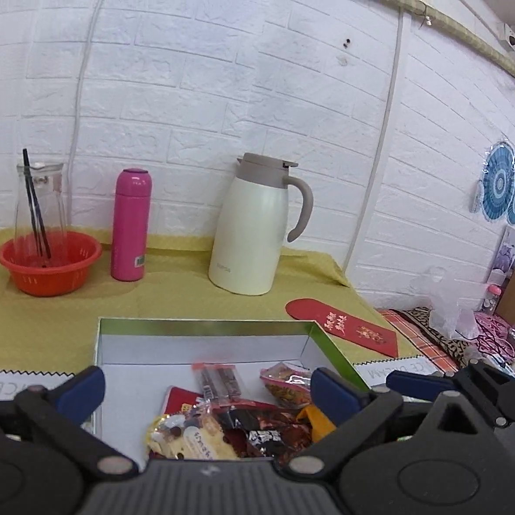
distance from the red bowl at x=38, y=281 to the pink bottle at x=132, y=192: 21.0 cm.
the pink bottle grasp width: 6.0 cm.
